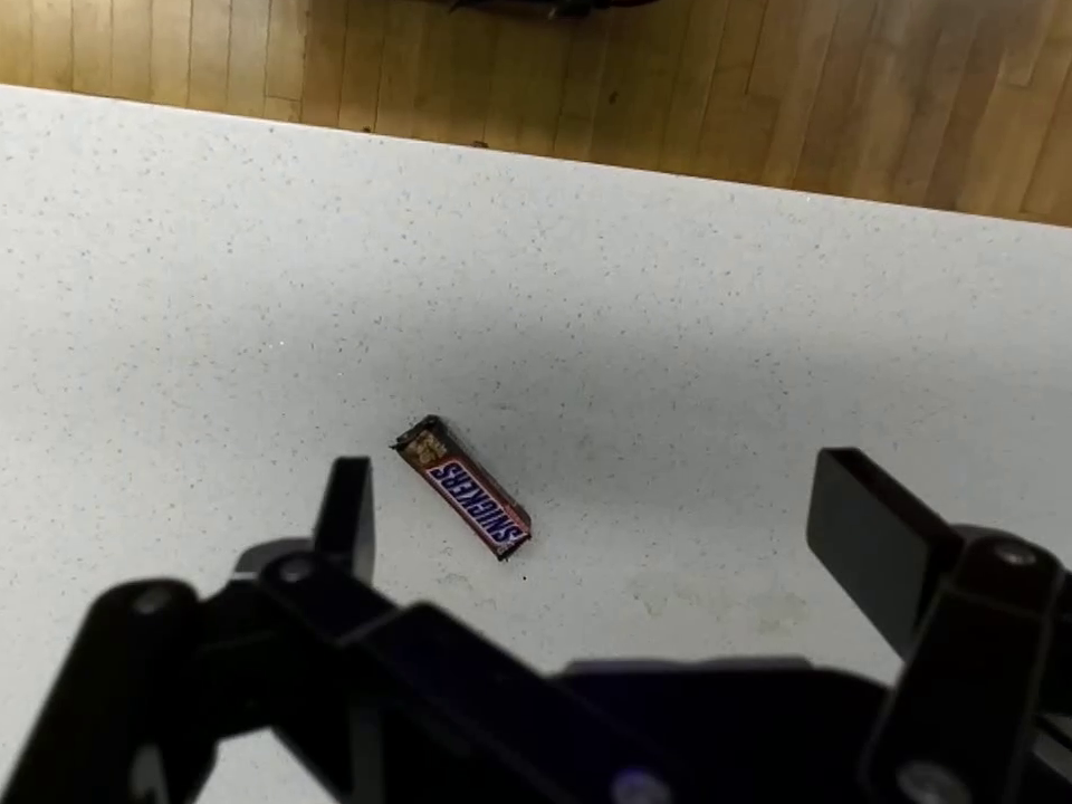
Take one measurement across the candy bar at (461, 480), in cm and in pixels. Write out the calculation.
Real span ≈ 11.2 cm
Edges: (410, 427), (523, 544)
Apparent span = sqrt((523 - 410)^2 + (544 - 427)^2) = 163 px
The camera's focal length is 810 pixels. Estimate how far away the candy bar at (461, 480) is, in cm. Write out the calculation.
Depth = focal length * real span / apparent span = 810 * 11.2 / 163 = 55.7 cm
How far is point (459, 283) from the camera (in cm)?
50.9
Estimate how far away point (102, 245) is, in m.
0.489
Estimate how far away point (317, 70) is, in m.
1.290
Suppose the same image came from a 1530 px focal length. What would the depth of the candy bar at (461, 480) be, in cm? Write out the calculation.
Depth = focal length * real span / apparent span = 1530 * 11.2 / 163 = 105.1 cm
